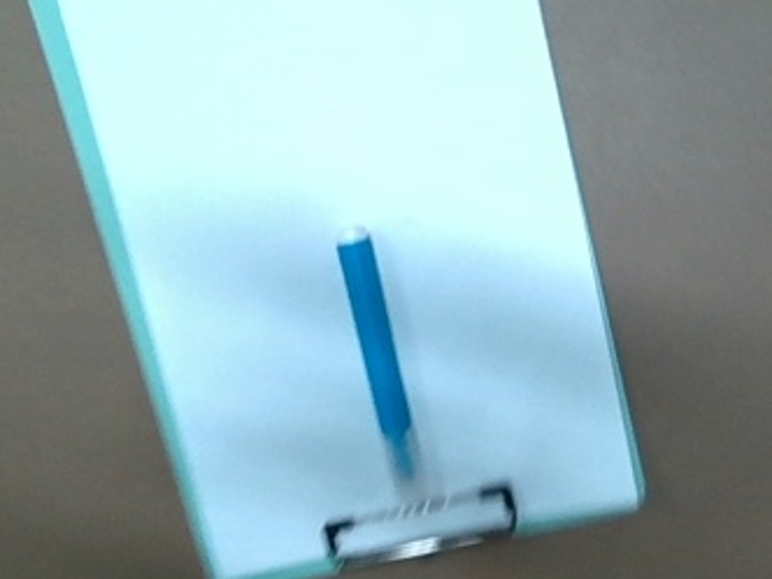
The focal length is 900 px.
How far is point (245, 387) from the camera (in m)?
0.437
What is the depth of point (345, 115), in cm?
41.0
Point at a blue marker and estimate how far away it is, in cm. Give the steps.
Location: (356, 247)
Edges: (350, 228), (408, 478)
Size in the image = √((408 - 350)² + (478 - 228)²) = 257 px
Real size ≈ 12.4 cm
Distance from the camera = focal length · real size / size in the image = 900 · 12.4 / 257 = 43.4 cm
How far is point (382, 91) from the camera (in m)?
0.407
